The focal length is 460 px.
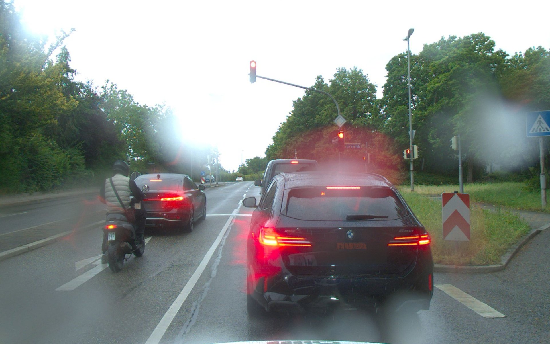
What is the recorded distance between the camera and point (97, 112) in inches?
1651

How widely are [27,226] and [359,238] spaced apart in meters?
12.1

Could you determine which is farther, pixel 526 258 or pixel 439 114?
pixel 439 114

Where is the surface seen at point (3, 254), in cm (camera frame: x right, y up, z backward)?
(-483, -142, -808)

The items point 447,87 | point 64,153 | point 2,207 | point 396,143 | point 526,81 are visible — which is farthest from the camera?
point 396,143

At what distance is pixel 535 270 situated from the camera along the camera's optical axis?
7014mm

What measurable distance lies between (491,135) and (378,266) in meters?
20.9

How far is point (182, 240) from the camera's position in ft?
34.7

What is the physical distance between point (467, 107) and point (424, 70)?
30707 mm

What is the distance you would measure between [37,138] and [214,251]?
1253 inches

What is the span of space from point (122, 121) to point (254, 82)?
54.4 m

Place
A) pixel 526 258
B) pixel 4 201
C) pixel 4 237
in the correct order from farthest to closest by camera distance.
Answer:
pixel 4 201
pixel 4 237
pixel 526 258

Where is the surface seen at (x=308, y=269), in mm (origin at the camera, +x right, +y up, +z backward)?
(265, -861, -4183)

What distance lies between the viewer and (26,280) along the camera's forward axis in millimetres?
6613

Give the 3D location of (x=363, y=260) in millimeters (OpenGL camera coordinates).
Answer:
(758, -776, -4152)

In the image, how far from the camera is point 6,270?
727cm

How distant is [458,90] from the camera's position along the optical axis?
1646 inches

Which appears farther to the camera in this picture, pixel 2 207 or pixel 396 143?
pixel 396 143

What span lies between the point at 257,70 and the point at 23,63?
1466 cm

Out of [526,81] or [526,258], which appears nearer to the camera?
[526,258]

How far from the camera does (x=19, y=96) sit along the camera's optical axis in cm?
2678

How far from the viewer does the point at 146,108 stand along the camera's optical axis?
7189 centimetres

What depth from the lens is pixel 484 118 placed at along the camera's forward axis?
1933 cm
